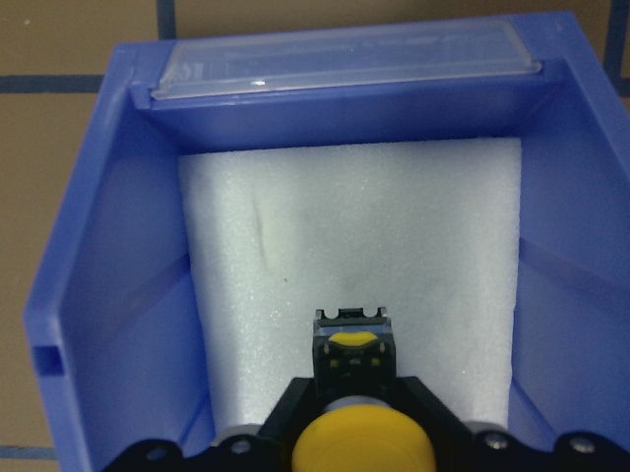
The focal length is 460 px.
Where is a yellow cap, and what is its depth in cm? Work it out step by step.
Position in the image: (359, 438)
Edge pixels: (298, 438), (428, 438)
Span in pixels = 428 - 298 = 130 px
Physical span: about 3.4 cm
Depth = focal length * physical span / span in pixels = 460 * 3.4 / 130 = 12.0 cm
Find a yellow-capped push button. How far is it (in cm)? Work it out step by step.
Position in the image: (350, 339)
Edge pixels: (329, 339), (377, 339)
Span in pixels = 377 - 329 = 48 px
Physical span: about 1.6 cm
Depth = focal length * physical span / span in pixels = 460 * 1.6 / 48 = 15.3 cm
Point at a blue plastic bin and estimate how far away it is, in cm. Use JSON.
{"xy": [114, 328], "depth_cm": 16.8}
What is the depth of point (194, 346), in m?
0.243
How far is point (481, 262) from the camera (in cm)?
23.3
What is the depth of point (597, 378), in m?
0.169
